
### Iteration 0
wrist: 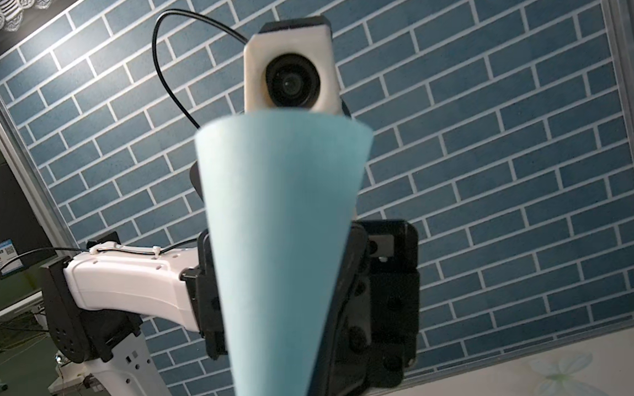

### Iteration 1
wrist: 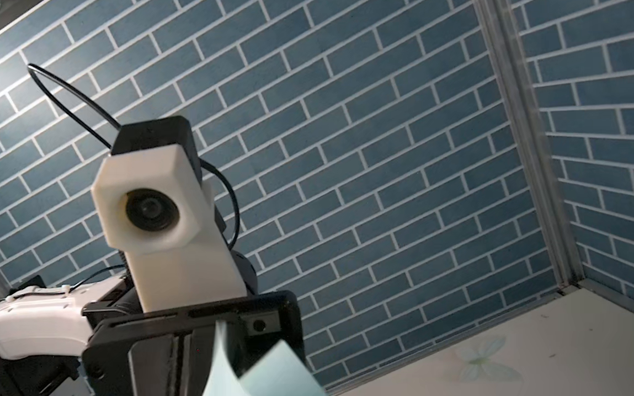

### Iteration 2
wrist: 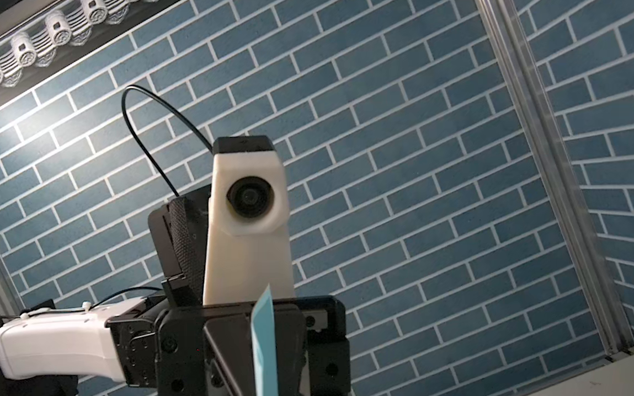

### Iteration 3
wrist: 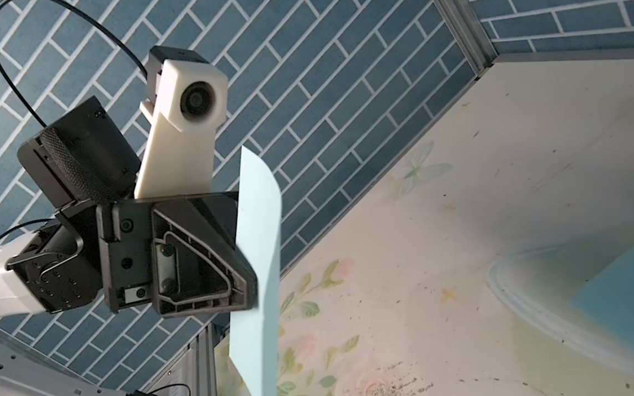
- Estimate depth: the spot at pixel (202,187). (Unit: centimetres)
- 21.7 centimetres
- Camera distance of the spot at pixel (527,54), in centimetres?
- 69.8 centimetres
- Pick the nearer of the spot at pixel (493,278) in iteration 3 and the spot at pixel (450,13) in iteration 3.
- the spot at pixel (493,278) in iteration 3
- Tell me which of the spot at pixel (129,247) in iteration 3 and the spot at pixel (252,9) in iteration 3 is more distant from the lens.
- the spot at pixel (252,9) in iteration 3
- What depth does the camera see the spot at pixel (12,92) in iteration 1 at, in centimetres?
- 57.1 centimetres
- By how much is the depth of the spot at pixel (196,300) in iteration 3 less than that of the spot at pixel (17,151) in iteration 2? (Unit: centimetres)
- 42.0 centimetres
